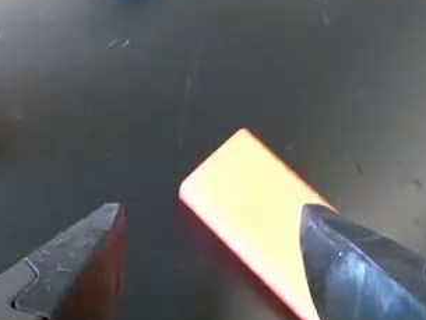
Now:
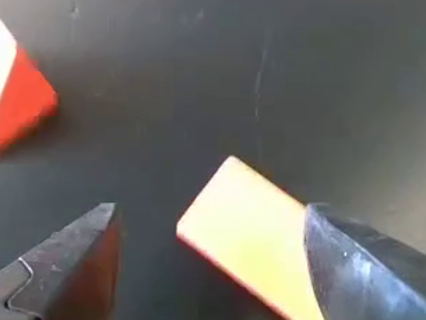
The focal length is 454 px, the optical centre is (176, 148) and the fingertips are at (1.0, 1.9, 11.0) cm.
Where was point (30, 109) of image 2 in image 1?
out of view
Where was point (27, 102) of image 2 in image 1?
out of view
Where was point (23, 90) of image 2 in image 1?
out of view
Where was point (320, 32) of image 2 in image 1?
[242, 60]
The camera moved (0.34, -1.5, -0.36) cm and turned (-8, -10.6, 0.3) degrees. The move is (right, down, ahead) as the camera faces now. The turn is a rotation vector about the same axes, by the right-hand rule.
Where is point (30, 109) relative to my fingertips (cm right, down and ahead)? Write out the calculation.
Match in image 1: out of view, so can't triangulate
Depth: about 16.1 cm
Right of the camera = (x - centre x) * depth / focal length = (30 - 176) * 16.1 / 454 = -5.2 cm
Down from the camera = (y - centre y) * depth / focal length = (109 - 148) * 16.1 / 454 = -1.4 cm
From the fingertips = (right, down, depth) - fingertips = (-5.2, -1.4, 16.1) - (1.0, 1.9, 11.0) = (-6.2, -3.3, 5.1) cm
Would the fingertips close on that exact spot? no
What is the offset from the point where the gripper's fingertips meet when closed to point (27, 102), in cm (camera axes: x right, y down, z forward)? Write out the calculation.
Match in image 1: out of view, so can't triangulate
Depth: about 15.8 cm
Right of the camera = (x - centre x) * depth / focal length = (27 - 176) * 15.8 / 454 = -5.2 cm
Down from the camera = (y - centre y) * depth / focal length = (102 - 148) * 15.8 / 454 = -1.6 cm
From the fingertips = (right, down, depth) - fingertips = (-5.2, -1.6, 15.8) - (1.0, 1.9, 11.0) = (-6.2, -3.5, 4.8) cm
Would the fingertips close on that exact spot? no
